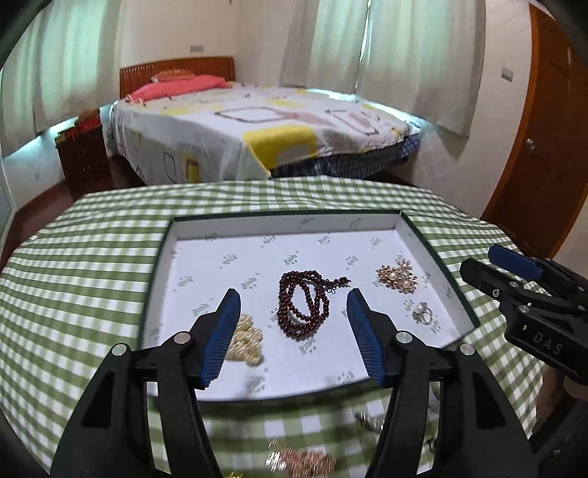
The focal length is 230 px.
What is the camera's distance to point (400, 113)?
1.304 metres

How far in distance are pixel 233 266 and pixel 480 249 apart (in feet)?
1.455

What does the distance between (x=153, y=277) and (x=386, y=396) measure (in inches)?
9.58

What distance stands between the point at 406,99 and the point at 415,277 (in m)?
1.476

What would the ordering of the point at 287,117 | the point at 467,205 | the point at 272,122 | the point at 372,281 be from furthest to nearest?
the point at 467,205 → the point at 287,117 → the point at 272,122 → the point at 372,281

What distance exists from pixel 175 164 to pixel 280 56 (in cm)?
187.4

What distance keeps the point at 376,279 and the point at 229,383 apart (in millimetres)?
197

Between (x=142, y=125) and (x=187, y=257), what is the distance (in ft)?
3.101

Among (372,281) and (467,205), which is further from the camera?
(467,205)

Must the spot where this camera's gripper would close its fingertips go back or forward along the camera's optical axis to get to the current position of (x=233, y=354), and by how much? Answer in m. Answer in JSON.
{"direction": "forward", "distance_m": 0.034}

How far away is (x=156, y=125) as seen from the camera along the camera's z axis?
2.170 ft

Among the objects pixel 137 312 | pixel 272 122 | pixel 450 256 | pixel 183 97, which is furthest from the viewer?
pixel 183 97

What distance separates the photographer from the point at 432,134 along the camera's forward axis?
1257 mm

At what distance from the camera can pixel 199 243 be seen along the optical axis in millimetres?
269

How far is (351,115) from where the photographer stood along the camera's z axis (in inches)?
37.15

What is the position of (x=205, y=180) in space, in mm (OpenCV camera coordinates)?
(-229, -148, 545)

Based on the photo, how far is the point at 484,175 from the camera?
3.660ft

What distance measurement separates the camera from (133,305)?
190 millimetres

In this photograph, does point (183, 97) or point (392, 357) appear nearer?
point (392, 357)

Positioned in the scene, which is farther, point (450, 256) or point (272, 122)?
point (272, 122)

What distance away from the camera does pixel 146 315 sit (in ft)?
0.516

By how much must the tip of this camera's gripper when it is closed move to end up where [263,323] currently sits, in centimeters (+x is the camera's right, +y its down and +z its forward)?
(-2.9, 4.6, 7.1)

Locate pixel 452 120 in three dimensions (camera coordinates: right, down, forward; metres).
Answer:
(1.031, -0.761, 1.058)

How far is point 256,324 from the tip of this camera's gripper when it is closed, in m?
0.090

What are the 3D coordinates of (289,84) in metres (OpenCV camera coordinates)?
(-0.049, -1.389, 1.721)

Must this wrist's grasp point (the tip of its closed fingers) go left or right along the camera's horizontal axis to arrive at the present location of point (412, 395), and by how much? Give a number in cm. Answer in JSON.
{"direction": "right", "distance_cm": 3.4}

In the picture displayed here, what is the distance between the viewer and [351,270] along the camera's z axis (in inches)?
10.35
